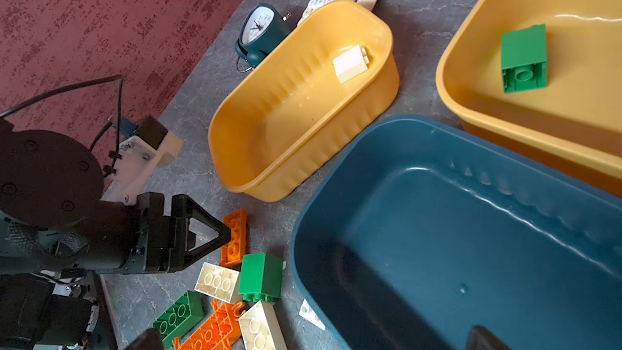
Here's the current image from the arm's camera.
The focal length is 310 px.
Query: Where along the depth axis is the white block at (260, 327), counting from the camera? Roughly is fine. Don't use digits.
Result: three hundred millimetres
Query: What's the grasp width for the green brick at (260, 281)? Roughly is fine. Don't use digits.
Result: forty-three millimetres
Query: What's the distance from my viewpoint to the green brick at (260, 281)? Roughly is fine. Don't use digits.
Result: three hundred ten millimetres
